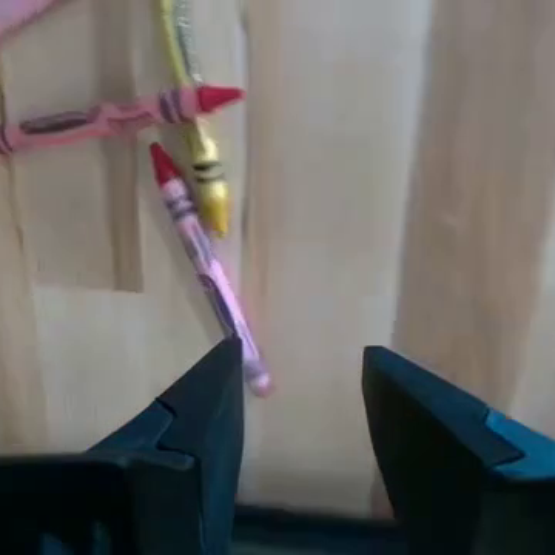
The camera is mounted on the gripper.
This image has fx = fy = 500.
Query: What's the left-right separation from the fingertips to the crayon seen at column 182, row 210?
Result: My estimate is 3.9 cm to the left.
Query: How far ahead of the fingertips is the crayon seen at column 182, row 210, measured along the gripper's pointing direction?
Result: About 6.8 cm.
